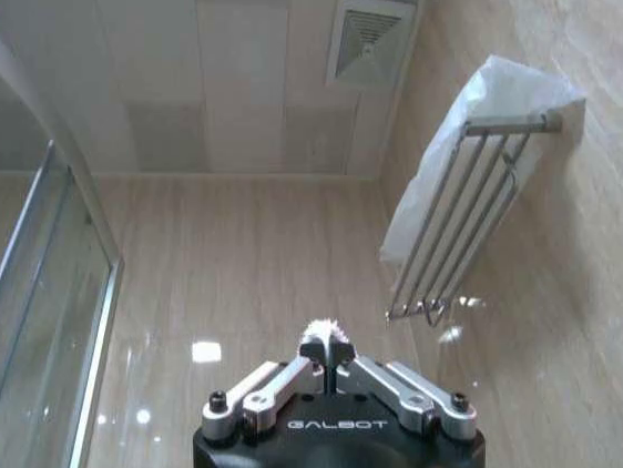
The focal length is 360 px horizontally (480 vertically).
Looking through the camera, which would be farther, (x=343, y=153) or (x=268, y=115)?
(x=343, y=153)

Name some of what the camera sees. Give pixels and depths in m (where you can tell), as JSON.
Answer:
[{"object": "wall rack", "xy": [459, 217], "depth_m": 0.835}, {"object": "towel", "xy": [325, 331]}]

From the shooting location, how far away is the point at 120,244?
1363mm

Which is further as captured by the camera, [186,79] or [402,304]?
[186,79]

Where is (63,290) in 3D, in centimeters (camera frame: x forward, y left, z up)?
(98.4, 68.7, -11.6)

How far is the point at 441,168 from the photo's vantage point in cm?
71.8

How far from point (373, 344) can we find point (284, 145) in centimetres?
70.6

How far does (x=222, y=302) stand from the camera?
1.30 meters

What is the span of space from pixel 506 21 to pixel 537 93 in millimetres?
249

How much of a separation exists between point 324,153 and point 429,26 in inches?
22.28

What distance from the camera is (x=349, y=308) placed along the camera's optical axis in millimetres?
1362

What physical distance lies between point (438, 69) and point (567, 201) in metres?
0.58

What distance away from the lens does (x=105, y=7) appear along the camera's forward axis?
44.33 inches

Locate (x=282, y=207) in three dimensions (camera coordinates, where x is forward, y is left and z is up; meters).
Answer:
(1.552, 0.128, 0.084)

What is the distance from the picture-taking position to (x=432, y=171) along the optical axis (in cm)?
73.9

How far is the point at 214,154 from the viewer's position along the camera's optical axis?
1509 millimetres

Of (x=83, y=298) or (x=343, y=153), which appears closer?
(x=83, y=298)

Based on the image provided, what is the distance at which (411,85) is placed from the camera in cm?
133.8
